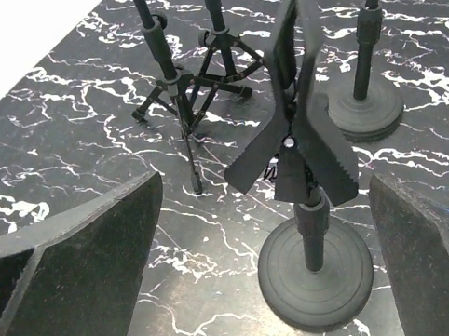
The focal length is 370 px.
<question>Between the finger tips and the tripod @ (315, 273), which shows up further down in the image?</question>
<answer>the tripod @ (315, 273)</answer>
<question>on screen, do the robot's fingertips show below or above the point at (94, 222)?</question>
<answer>above</answer>
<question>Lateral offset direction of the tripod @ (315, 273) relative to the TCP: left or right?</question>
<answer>right</answer>
